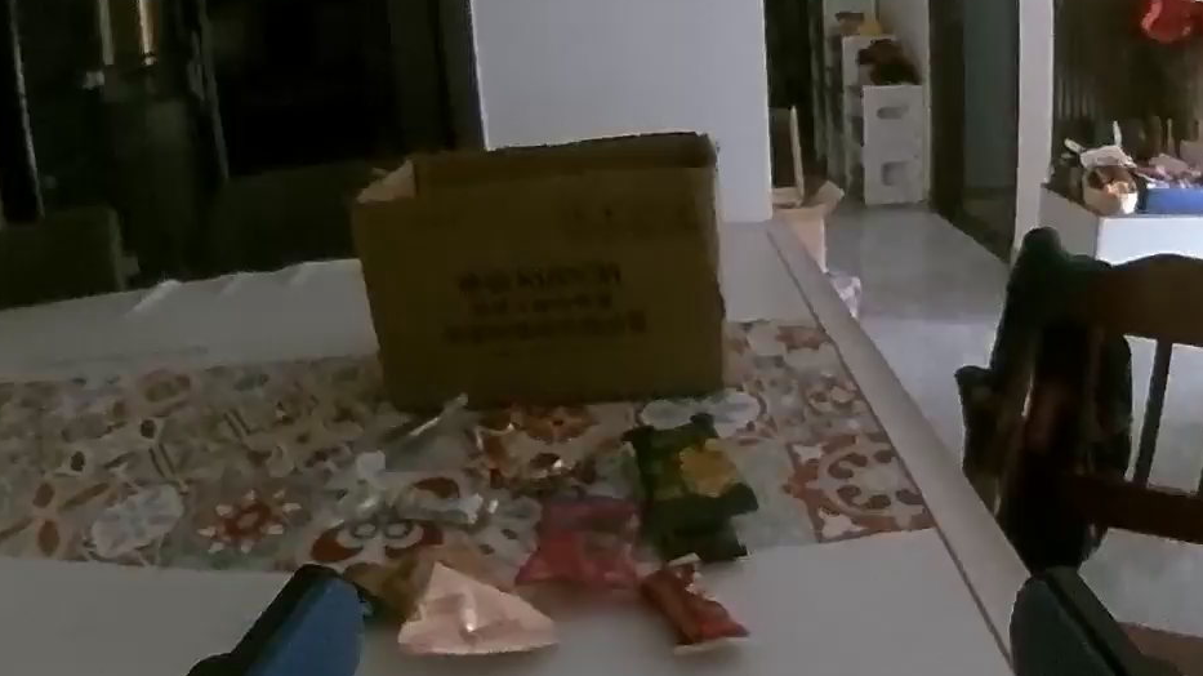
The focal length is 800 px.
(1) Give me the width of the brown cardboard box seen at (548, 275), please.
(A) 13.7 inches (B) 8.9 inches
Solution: (B)
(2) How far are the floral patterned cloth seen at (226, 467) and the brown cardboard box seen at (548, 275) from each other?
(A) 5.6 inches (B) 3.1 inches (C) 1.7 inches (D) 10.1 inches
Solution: (D)
